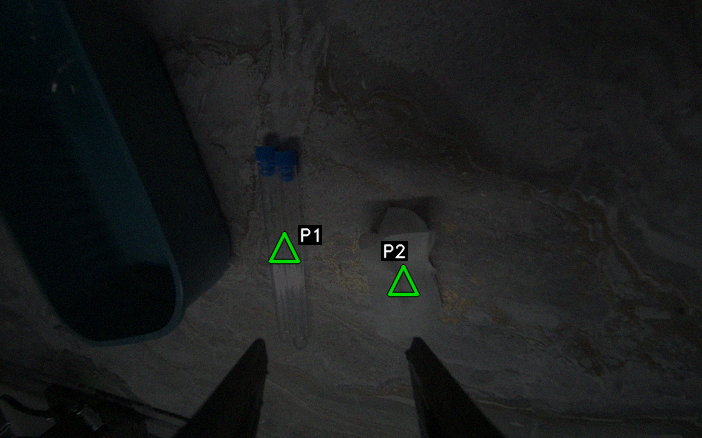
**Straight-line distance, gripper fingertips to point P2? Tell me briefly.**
About 75 mm from point P2.

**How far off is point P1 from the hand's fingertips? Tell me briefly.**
Point P1 is 120 mm away.

